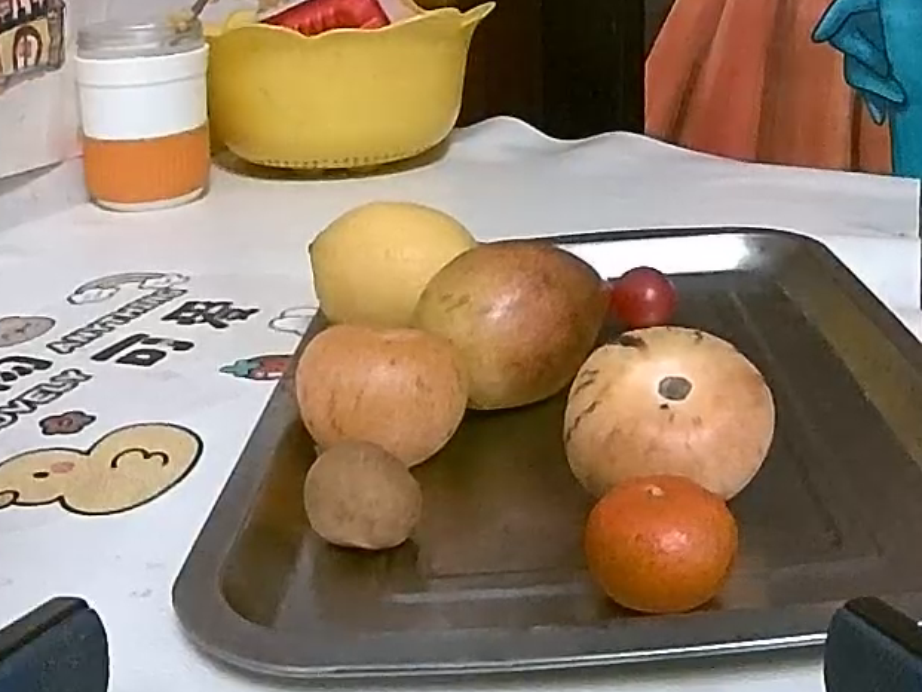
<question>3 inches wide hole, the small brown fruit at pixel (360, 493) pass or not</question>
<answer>Yes.</answer>
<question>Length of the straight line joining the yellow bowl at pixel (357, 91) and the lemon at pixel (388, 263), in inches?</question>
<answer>Close to 12.8 inches.</answer>
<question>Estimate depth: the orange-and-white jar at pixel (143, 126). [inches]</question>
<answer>I'd say 24.8 inches.</answer>
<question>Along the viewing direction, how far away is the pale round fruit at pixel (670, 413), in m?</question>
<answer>I'd estimate 0.259 meters.</answer>
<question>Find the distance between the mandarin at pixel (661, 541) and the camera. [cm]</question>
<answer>Roughly 22.9 centimeters.</answer>
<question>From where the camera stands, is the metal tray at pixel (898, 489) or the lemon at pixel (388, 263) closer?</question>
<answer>Pretty sure it's the metal tray.</answer>
